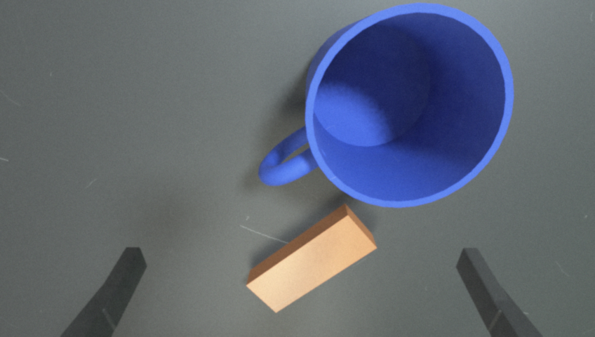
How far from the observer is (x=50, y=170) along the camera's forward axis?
0.23 m

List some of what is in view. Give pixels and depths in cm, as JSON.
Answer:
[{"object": "mug", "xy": [400, 107], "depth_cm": 20.7}, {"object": "block", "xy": [311, 258], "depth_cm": 23.5}]

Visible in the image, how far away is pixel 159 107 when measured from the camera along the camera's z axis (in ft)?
0.71

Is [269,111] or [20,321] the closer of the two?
[269,111]

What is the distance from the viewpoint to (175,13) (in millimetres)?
194

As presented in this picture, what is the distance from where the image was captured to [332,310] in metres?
0.28

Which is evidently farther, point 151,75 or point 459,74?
point 151,75

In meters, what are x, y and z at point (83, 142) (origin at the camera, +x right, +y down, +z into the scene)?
(-0.151, -0.018, 0.226)

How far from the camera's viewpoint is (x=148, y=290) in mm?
273

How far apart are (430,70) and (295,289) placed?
0.18 meters

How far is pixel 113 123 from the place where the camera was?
0.721ft

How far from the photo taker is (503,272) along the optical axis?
25.7 centimetres

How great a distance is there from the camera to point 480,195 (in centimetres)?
23.3

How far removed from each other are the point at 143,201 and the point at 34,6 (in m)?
0.14

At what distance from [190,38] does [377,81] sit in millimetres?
120

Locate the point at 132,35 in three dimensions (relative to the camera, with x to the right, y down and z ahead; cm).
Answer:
(-10.3, -8.3, 19.9)

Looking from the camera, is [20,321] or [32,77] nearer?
[32,77]

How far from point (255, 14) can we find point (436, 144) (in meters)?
0.13
